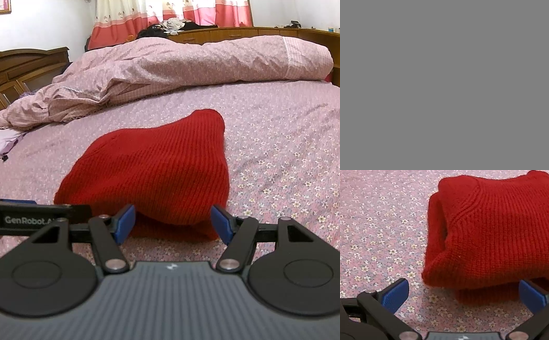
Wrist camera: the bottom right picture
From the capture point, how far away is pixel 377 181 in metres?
0.425

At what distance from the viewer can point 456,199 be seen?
21.6cm

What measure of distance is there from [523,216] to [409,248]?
0.168 meters

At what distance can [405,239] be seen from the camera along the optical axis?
290 mm

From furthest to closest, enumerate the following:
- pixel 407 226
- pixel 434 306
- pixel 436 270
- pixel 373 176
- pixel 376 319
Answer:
pixel 373 176 → pixel 407 226 → pixel 434 306 → pixel 436 270 → pixel 376 319

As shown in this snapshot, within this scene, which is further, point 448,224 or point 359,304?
point 448,224

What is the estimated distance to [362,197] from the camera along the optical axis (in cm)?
37.6

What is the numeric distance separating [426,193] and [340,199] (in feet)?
0.690

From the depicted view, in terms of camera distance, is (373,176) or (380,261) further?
(373,176)

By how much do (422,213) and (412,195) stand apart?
0.222ft

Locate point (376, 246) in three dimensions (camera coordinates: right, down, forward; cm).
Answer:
(-10.9, -1.2, 28.3)

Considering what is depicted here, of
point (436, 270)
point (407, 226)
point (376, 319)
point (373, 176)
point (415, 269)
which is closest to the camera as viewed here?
point (376, 319)

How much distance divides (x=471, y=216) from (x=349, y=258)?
200 millimetres

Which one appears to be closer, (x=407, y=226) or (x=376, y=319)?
(x=376, y=319)

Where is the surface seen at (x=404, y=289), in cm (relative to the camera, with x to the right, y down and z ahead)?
(-3.0, 2.6, 13.5)

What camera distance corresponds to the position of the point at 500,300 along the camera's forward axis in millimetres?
219

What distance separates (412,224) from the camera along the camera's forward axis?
311mm

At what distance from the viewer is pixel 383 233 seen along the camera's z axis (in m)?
0.301

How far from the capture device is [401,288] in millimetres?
131

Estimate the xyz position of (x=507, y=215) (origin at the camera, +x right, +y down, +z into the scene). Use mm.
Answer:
(69, -44, 196)

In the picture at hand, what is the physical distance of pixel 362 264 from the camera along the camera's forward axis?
0.260 m

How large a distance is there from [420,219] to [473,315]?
188 millimetres

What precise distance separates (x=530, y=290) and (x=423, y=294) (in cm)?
14.4
